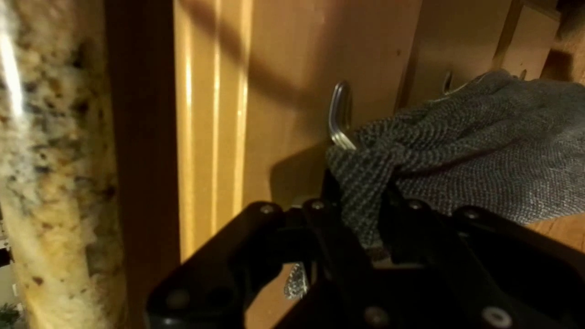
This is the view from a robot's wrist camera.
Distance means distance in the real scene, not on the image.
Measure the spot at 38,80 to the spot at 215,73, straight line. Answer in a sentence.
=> The 3D distance between the spot at 38,80 and the spot at 215,73 comes to 2.1 inches.
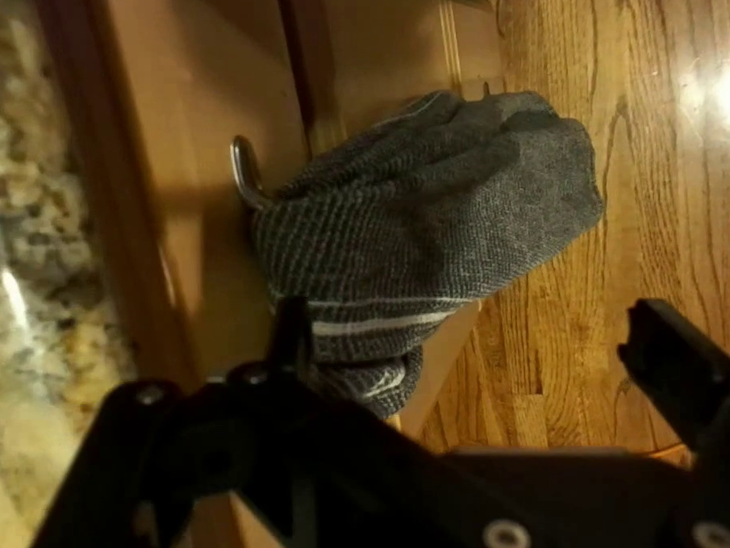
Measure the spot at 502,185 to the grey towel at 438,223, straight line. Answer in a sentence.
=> The 3D distance between the spot at 502,185 and the grey towel at 438,223 comes to 3.5 inches.
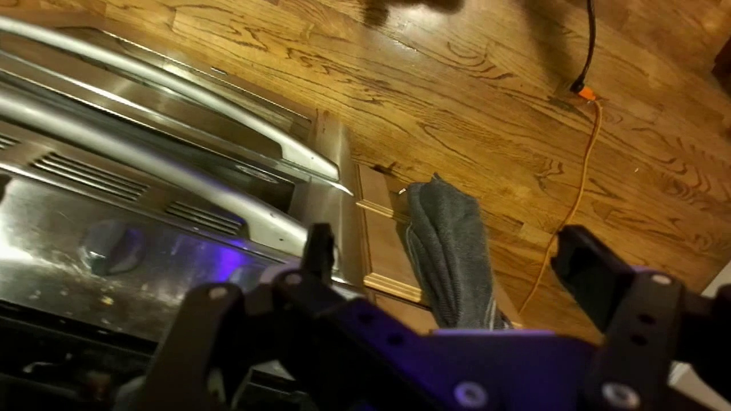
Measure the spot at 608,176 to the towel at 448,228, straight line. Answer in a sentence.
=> The 3D distance between the spot at 608,176 and the towel at 448,228 comes to 35.0 inches.
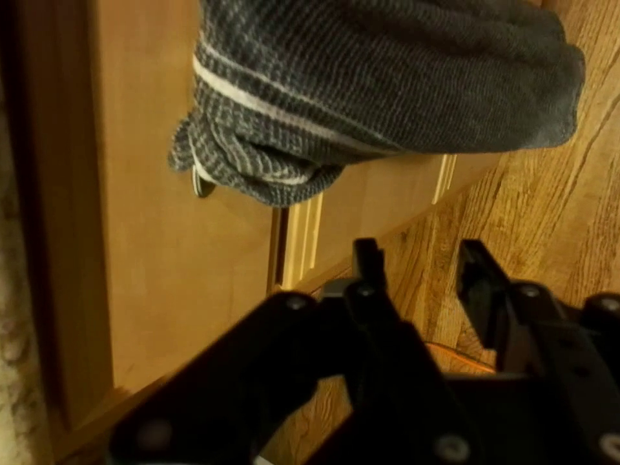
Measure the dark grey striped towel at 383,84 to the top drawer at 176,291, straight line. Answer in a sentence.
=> The 3D distance between the dark grey striped towel at 383,84 and the top drawer at 176,291 comes to 5.6 inches.
